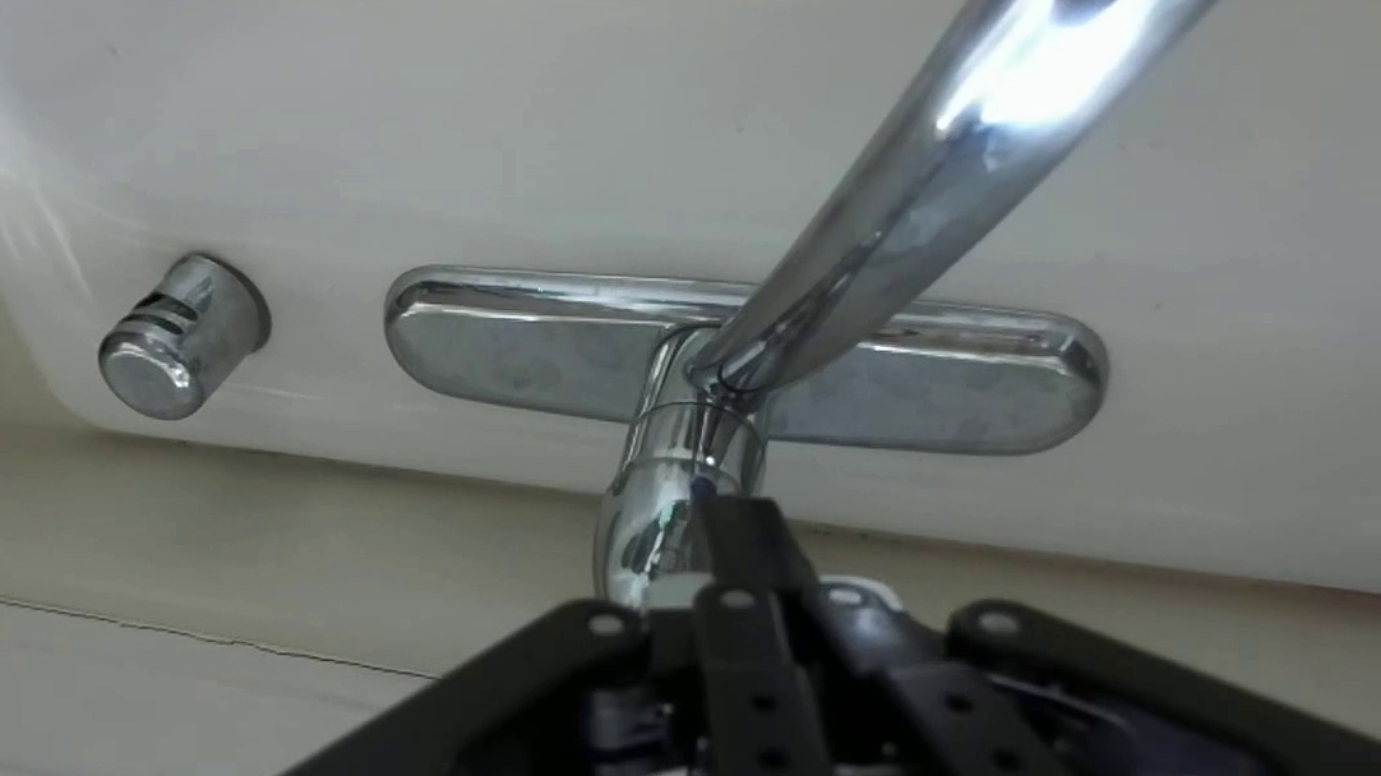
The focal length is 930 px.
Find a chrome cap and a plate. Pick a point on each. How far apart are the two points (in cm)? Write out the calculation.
Chrome cap: pixel (183, 338), depth ≈ 36.1 cm
Plate: pixel (515, 358), depth ≈ 36.7 cm
Gap across the image ≈ 12.8 cm
Depth gap = 36.7 - 36.1 = 0.6 cm
Total distance = sqrt(gap across the image^2 + depth gap^2) = sqrt(12.8^2 + 0.6^2) = 12.8 cm
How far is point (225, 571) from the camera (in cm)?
42.6
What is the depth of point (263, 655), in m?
0.400
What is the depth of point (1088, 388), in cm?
31.3
